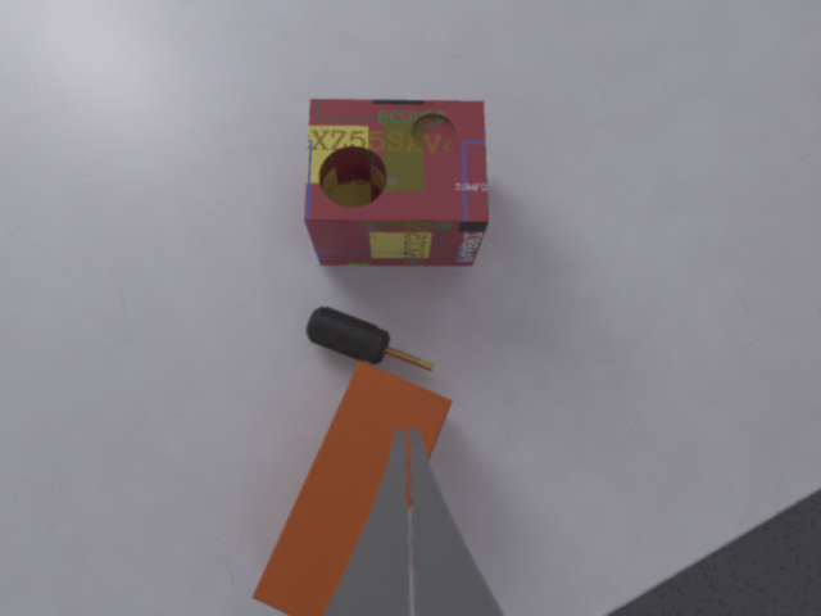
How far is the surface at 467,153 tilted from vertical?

About 90°

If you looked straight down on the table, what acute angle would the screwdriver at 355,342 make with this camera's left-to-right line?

About 21°

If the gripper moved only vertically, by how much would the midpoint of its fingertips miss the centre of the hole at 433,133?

About 7 in

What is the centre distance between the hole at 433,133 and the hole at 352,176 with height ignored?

About 2 in

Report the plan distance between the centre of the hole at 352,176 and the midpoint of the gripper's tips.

About 6 in

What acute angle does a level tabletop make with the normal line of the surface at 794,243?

About 90°

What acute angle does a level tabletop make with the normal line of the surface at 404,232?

About 0°

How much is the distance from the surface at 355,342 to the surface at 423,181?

About 4 in

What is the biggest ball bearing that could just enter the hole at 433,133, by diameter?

About 1 in

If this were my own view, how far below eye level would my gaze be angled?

About 74°

